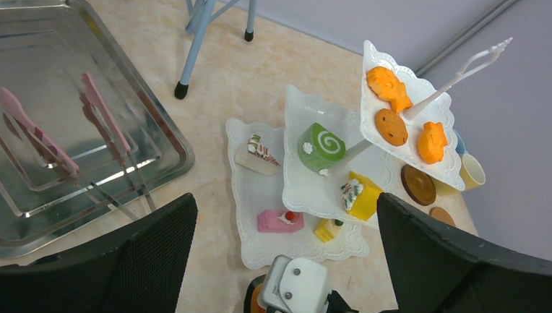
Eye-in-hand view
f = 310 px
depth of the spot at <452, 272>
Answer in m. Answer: Around 0.082 m.
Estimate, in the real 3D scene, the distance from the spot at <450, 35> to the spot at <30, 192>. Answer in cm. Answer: Around 108.1 cm.
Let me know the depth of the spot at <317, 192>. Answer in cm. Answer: Around 39.7 cm.
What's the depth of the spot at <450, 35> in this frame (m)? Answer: Around 0.938 m.
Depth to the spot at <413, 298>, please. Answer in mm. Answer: Around 106 mm.
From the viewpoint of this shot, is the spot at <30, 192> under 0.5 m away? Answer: Yes.
